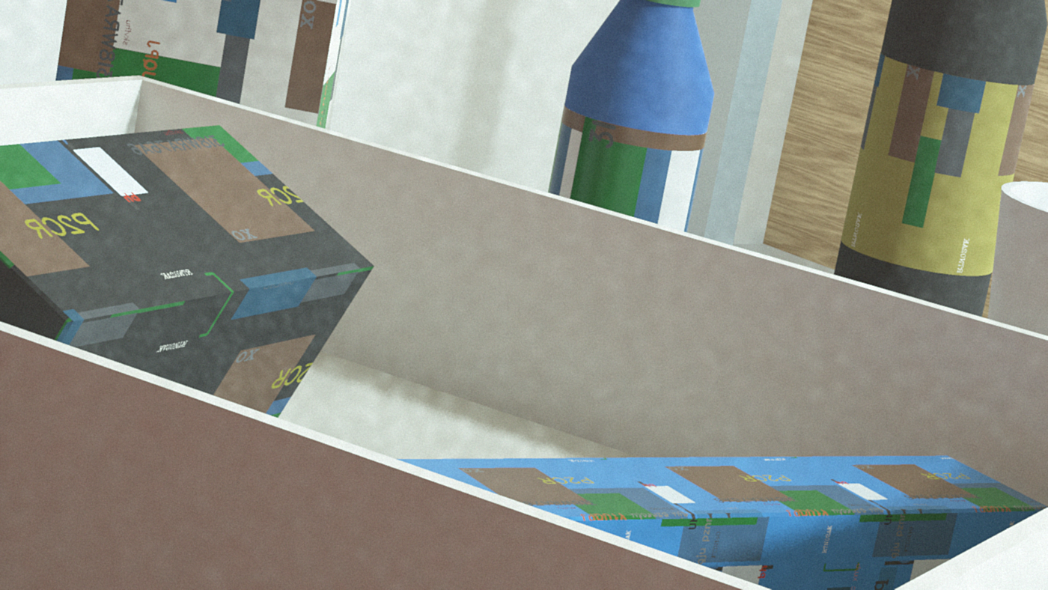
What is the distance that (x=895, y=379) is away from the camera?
818 millimetres

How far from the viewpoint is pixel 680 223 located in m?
0.994

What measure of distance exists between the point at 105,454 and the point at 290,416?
24.6cm

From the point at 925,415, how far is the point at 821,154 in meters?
4.014

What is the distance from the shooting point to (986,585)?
0.572 m

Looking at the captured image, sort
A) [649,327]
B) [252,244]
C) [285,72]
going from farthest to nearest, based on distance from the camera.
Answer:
[285,72]
[649,327]
[252,244]

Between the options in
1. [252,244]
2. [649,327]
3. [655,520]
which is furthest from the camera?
[649,327]

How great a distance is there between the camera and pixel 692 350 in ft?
2.788

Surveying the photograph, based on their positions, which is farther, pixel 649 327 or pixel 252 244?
pixel 649 327

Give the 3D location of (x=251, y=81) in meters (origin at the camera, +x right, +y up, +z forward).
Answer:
(-0.097, 0.076, 0.982)

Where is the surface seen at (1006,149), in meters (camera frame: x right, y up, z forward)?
(0.183, 0.055, 1.048)

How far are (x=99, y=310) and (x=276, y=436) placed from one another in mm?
93

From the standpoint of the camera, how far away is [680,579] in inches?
20.71

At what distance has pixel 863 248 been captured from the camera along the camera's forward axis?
1.060 metres

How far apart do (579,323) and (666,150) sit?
0.130 meters

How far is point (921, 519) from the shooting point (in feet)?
2.349

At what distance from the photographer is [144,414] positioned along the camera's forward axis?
0.585 metres

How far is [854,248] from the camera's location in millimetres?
1065

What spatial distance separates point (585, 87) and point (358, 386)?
0.161m

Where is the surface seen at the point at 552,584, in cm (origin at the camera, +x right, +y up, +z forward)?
(0.6, -5.7, 54.0)

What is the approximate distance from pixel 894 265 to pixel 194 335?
429mm

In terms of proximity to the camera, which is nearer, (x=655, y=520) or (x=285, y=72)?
(x=655, y=520)
